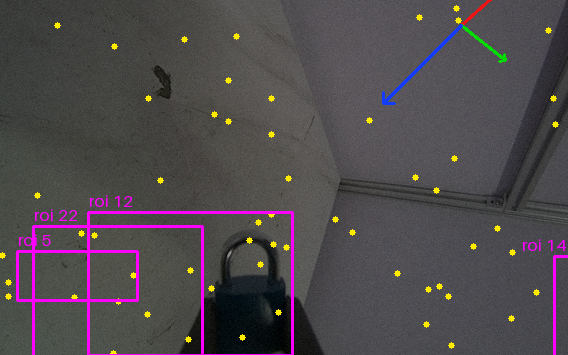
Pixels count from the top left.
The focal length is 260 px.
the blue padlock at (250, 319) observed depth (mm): 81
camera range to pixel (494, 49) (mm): 427
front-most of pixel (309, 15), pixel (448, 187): pixel (309, 15)
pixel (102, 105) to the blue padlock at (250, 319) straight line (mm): 217
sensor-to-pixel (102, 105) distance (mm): 207
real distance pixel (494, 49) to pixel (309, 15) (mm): 285
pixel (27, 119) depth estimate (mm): 164
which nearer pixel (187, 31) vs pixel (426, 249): pixel (187, 31)
